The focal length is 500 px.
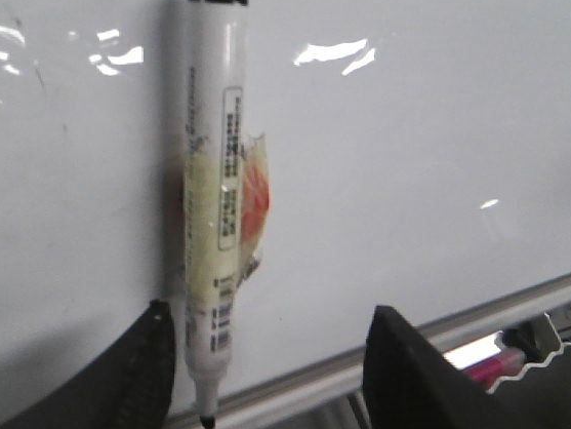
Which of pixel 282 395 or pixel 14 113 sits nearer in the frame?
pixel 14 113

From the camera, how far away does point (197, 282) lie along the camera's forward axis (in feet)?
0.48

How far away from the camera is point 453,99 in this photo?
212mm

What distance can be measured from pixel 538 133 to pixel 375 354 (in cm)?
19.1

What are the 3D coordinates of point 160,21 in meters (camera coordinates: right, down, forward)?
(-0.035, -0.054, 0.139)

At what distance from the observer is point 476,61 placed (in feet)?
0.69

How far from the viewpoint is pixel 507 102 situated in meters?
0.23

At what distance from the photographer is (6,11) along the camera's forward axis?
0.12 metres

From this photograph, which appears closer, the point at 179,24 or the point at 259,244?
the point at 179,24

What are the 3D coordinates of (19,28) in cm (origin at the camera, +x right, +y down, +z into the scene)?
(-6.5, -4.6, 12.2)

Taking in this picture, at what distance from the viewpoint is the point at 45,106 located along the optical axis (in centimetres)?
13.1

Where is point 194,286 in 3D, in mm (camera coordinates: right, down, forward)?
(-26, 21, 147)

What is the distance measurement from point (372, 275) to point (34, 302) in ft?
0.44

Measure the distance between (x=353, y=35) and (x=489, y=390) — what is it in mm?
398

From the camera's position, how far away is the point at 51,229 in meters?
0.14

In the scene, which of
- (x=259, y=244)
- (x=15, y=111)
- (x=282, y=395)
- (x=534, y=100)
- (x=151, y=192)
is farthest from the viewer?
(x=534, y=100)

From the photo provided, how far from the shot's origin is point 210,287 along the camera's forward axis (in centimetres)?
14.6

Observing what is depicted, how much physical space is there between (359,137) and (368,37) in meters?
0.04

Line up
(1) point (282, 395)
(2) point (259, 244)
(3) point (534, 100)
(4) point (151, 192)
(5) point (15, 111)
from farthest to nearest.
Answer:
(3) point (534, 100) > (1) point (282, 395) > (2) point (259, 244) > (4) point (151, 192) > (5) point (15, 111)

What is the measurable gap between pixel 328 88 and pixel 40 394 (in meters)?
0.14

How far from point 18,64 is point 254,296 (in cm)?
11.0

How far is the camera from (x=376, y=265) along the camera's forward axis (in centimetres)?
22.2

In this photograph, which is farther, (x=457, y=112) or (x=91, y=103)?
(x=457, y=112)
